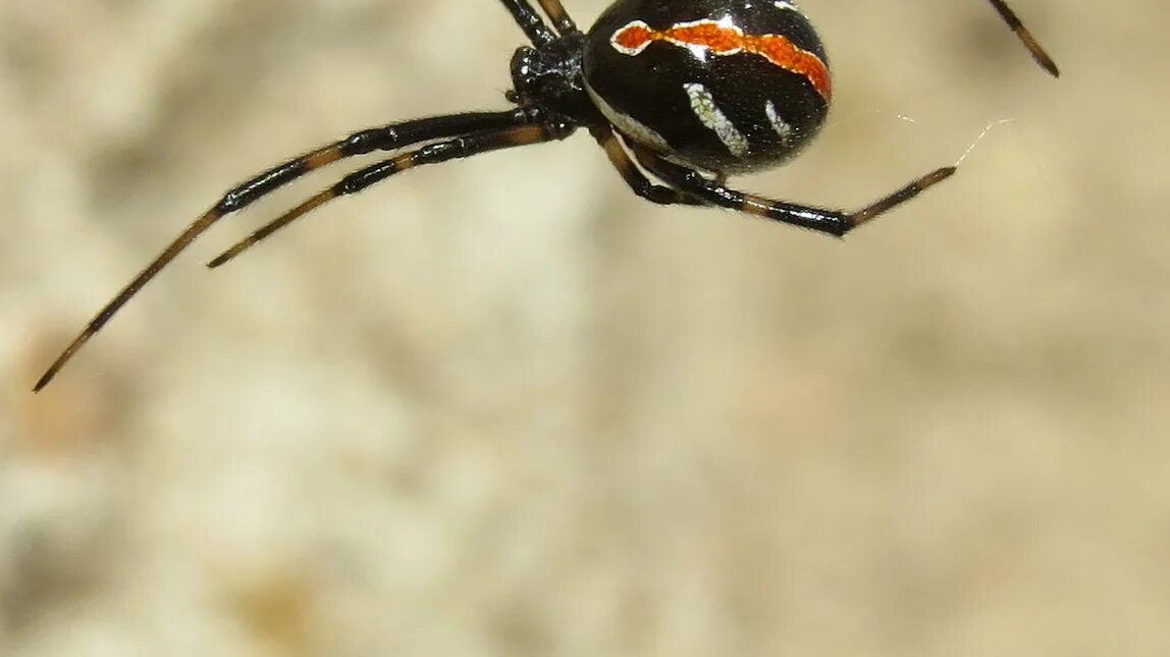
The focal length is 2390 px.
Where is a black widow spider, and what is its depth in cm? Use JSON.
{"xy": [605, 78], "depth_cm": 6.1}
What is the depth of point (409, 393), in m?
0.082
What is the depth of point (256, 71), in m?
0.080
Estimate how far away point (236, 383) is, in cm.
7.7
